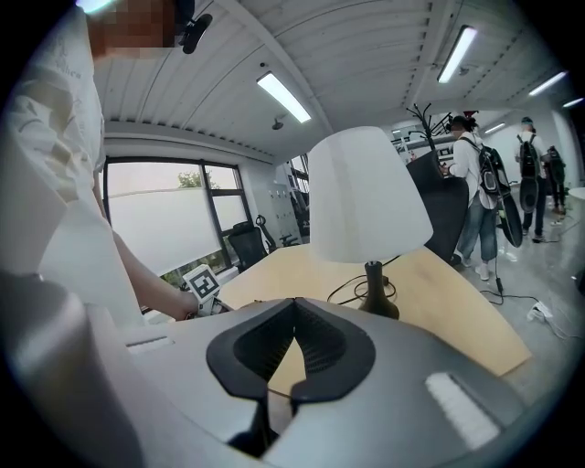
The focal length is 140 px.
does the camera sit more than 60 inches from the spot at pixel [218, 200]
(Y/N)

Y.

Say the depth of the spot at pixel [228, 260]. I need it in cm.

248.8 centimetres.

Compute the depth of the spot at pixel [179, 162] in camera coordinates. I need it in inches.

74.5 inches.

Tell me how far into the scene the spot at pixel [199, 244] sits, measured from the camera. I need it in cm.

213.7 centimetres.

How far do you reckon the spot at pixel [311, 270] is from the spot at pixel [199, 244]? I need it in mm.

2304 millimetres.

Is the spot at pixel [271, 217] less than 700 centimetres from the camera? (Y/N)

Y.

